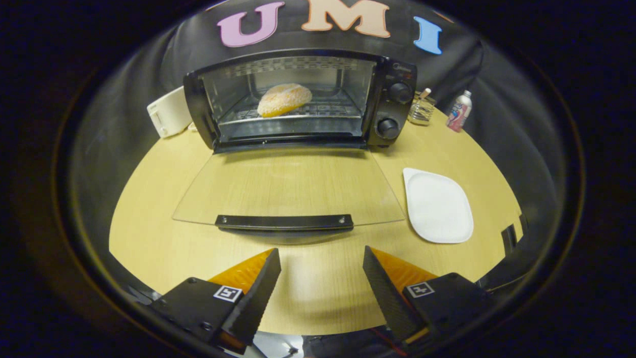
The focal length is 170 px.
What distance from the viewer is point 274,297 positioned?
0.433 ft

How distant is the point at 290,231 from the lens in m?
0.184

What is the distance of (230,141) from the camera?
261 mm

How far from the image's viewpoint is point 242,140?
0.261m

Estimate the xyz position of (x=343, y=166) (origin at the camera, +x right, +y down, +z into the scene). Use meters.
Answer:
(0.041, -0.023, 0.269)

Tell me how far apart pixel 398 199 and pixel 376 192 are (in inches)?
1.44

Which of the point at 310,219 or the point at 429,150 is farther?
the point at 429,150

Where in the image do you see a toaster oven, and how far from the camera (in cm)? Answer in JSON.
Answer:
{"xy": [390, 73], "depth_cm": 16.8}

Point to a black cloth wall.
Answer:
[502, 89]

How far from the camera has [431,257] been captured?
0.526 ft

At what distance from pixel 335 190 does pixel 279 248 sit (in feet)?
0.387

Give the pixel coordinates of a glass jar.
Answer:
(421, 110)

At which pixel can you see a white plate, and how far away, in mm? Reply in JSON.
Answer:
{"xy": [438, 206], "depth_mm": 215}

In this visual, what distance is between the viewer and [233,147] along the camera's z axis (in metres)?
0.265

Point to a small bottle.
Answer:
[459,111]

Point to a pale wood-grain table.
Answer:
(161, 201)

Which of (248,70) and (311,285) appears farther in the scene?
(248,70)

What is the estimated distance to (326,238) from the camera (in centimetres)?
18.6

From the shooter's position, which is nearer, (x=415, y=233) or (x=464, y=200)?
(x=415, y=233)

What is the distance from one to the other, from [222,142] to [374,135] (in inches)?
10.57

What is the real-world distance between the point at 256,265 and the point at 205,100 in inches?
10.36

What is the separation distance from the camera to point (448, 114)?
2.236ft

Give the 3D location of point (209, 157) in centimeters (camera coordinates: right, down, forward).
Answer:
(-21.7, -5.1, 28.1)
